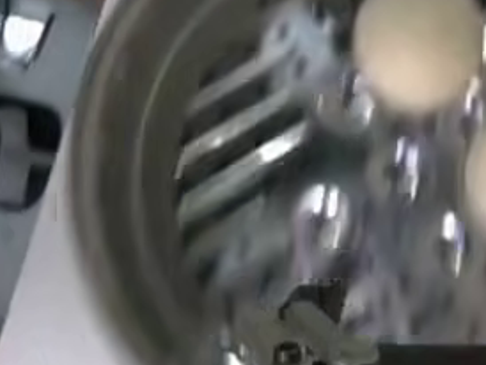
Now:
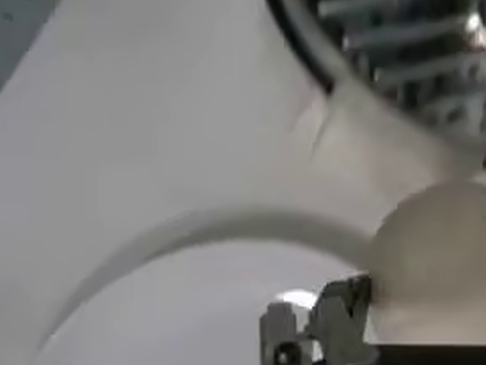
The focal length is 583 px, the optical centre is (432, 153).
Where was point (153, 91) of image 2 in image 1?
out of view
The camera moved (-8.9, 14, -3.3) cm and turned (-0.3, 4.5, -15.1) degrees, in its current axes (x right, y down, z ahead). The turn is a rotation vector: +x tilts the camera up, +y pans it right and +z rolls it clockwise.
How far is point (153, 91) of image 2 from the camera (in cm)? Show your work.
Same point in image 1: out of view, so can't triangulate
Depth by eye ≈ 44.3 cm
